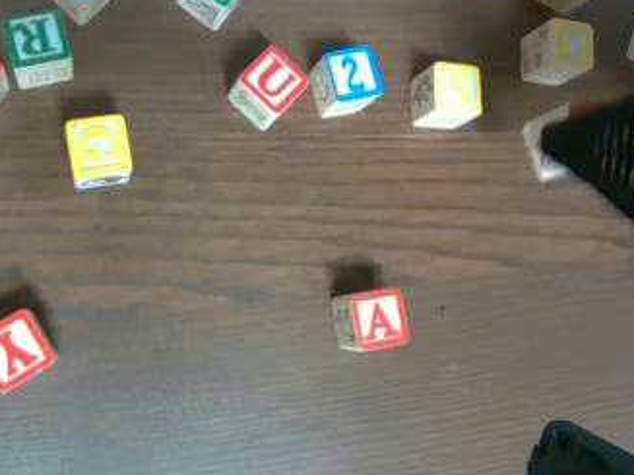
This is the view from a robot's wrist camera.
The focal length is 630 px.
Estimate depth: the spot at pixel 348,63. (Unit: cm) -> 36.2 cm
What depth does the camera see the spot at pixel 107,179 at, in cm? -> 32.1 cm
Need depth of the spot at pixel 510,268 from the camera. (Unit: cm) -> 41.8 cm
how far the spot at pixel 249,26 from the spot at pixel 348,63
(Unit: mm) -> 66 mm
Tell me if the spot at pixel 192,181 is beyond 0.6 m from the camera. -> No
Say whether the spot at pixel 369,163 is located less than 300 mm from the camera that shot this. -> No
